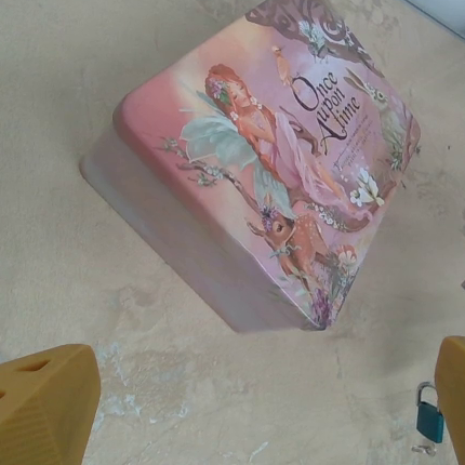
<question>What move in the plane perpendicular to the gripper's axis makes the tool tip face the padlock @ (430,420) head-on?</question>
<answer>right 15 centimetres / down 25 centimetres</answer>
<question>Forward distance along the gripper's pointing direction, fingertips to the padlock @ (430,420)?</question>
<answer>about 17 centimetres</answer>
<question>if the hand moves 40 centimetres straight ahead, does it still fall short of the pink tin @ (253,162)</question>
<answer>no</answer>
